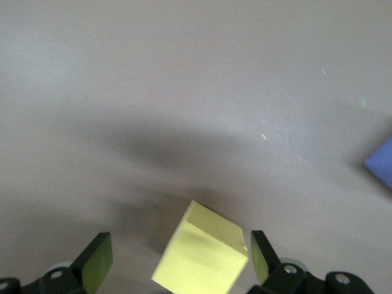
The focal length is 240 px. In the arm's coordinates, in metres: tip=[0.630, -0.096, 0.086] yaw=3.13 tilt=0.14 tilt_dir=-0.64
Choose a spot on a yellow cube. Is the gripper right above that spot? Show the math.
Yellow cube: pixel (201, 258)
Spot straight below the gripper: (191, 212)
Gap right in the picture ≈ 0.011 m
Gap up in the picture ≈ -0.034 m
Picture right, in the arm's axes = (cos(yaw), sin(yaw)) = (cos(3.13), sin(3.13)) = (-1.000, 0.012)
Picture up, in the arm's axes = (-sin(yaw), cos(yaw)) = (-0.012, -1.000)
Move = gap right · picture right + gap up · picture up = 0.011 · (-1.000, 0.012) + (-0.034) · (-0.012, -1.000) = (-0.011, 0.034) m
Goal = tip + move = (0.630, -0.096) + (-0.011, 0.034) = (0.619, -0.062) m
Length of the move = √((-0.011)² + 0.034²) = 0.036 m
Lined up (within 0.02 m)? 0.036 ≥ 0.02, so no
